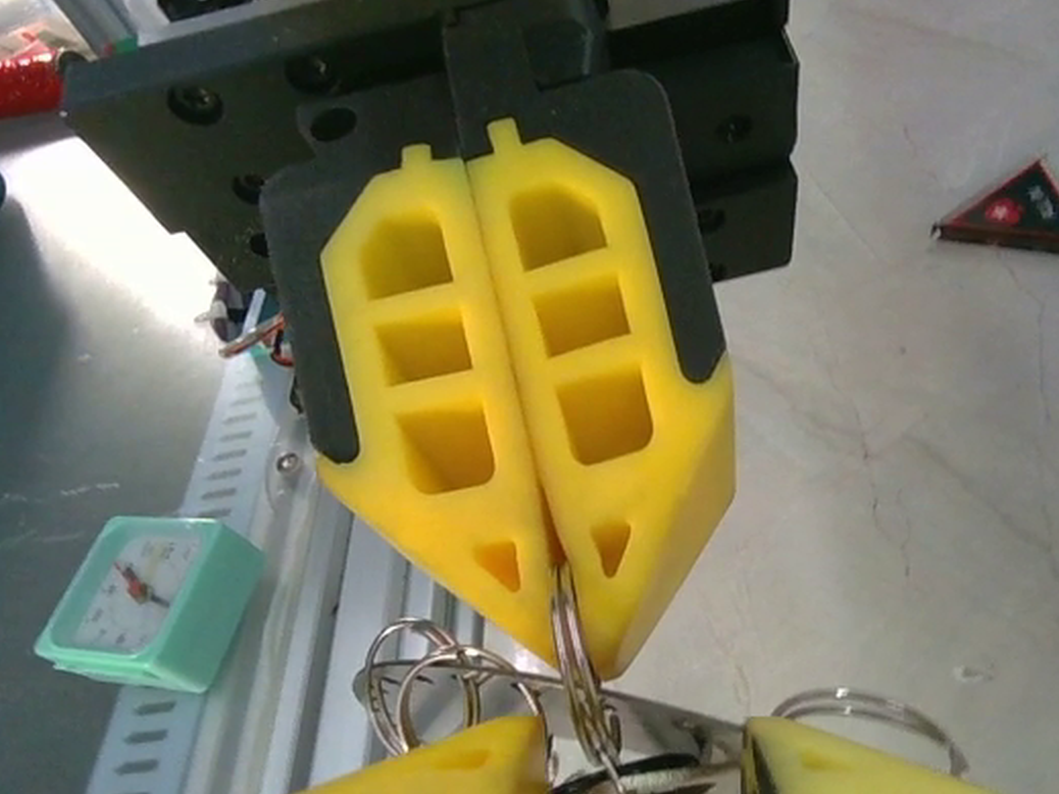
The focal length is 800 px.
Operator: With x set to the dark triangular tag located at (x=1025, y=211)'s center column, would img[:, x:] contain the teal clock's center? Format: JSON
Robot: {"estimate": "no"}
Operator: Which side of the teal clock, right or left from the camera's view, can a gripper come in from sideways with no risk of bumping the dark triangular tag located at (x=1025, y=211)? Format: JSON
Robot: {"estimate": "left"}
